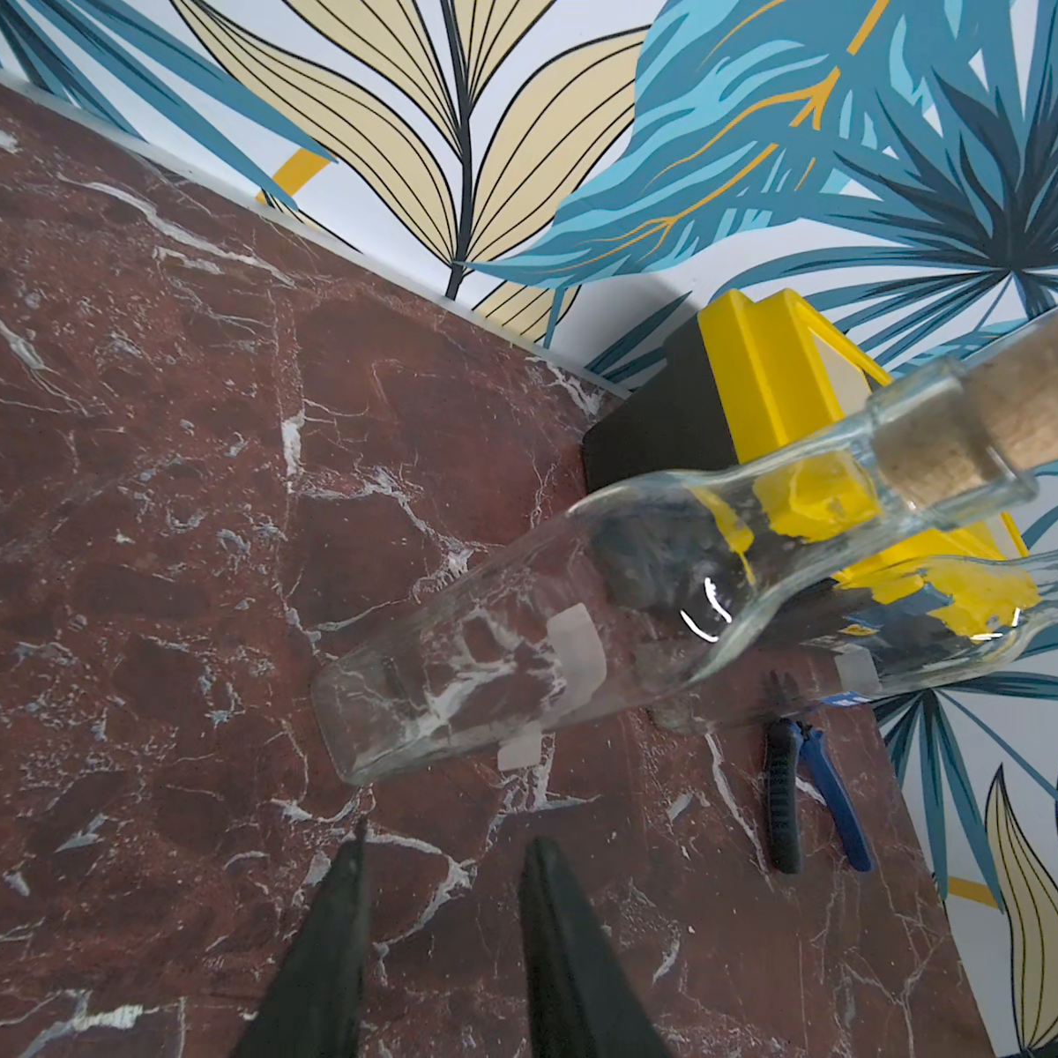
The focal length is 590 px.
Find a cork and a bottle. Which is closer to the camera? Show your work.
Cork: at (1056, 398), depth ≈ 10.0 cm
Bottle: at (638, 589), depth ≈ 15.0 cm
Depths: 10.0 < 15.0
Answer: cork
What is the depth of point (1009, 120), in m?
0.429
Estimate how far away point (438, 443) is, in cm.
40.8
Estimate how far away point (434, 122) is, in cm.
39.5
